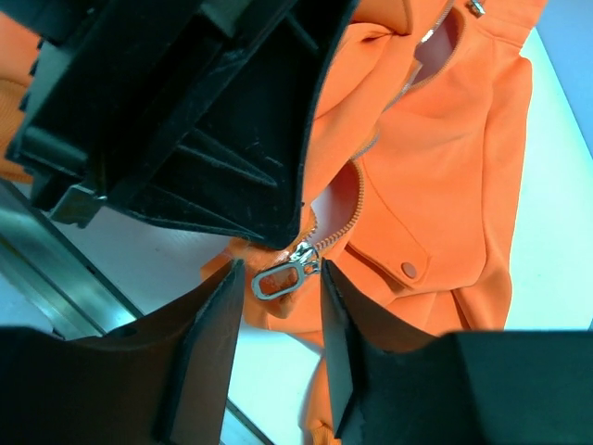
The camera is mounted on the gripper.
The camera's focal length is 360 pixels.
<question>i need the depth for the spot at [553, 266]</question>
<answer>about 0.550 m</answer>
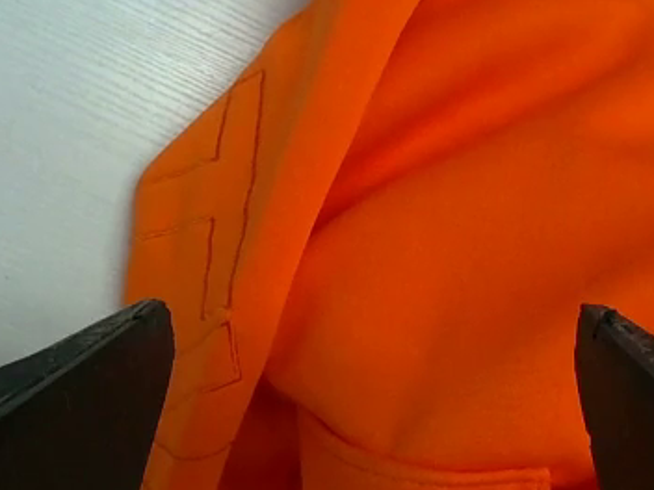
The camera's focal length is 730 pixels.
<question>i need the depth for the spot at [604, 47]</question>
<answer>about 0.294 m</answer>
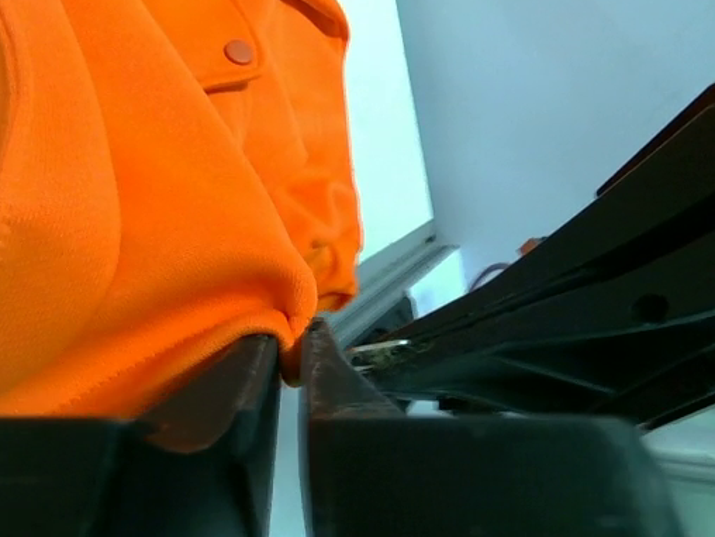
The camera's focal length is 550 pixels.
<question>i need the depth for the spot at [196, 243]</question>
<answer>about 0.125 m</answer>
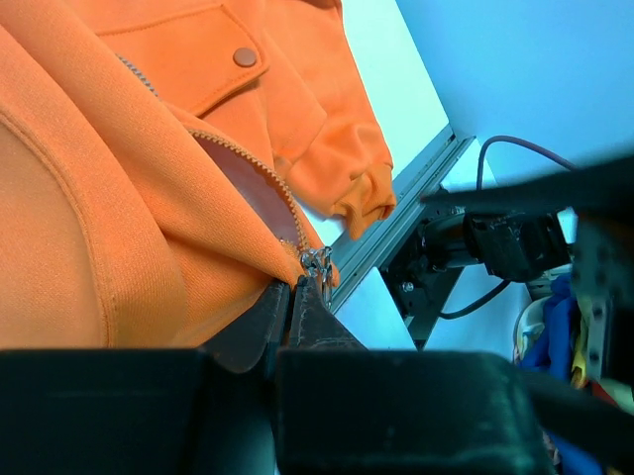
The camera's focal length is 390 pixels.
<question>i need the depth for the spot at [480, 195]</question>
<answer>about 0.157 m</answer>
